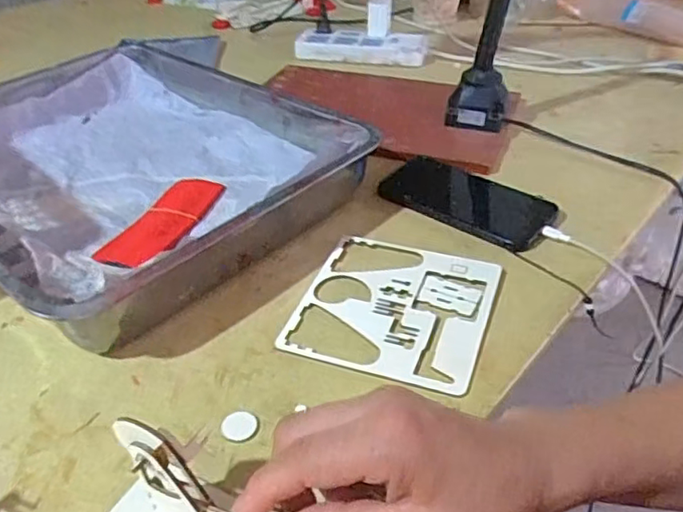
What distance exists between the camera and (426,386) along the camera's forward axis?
410 millimetres

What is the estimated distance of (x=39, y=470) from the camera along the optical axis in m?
0.371

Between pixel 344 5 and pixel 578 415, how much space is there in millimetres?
974

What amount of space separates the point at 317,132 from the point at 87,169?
0.255m

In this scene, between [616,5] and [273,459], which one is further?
[616,5]

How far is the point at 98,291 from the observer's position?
0.407 m

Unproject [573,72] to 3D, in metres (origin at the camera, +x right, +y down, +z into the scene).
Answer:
(0.326, -0.259, 0.850)

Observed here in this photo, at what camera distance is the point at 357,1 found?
3.687ft

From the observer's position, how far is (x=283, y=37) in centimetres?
100.6

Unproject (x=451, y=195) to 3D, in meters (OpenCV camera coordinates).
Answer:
(0.105, -0.058, 0.576)

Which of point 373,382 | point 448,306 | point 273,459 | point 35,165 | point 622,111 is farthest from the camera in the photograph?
point 622,111

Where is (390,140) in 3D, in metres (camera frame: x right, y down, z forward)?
(0.055, -0.130, 0.681)

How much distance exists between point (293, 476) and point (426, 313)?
22.5 cm

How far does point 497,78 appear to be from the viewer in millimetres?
669

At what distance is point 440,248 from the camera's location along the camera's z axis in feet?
1.779

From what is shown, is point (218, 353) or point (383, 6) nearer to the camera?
point (218, 353)

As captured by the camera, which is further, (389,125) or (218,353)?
(389,125)

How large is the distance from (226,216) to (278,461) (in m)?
0.342

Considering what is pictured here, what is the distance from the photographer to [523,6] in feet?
3.348

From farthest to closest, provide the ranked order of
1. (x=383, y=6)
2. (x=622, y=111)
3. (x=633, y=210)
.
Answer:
(x=383, y=6) → (x=622, y=111) → (x=633, y=210)

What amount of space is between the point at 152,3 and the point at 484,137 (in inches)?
33.24

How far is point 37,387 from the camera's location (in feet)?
1.385

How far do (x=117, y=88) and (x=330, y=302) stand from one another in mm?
475
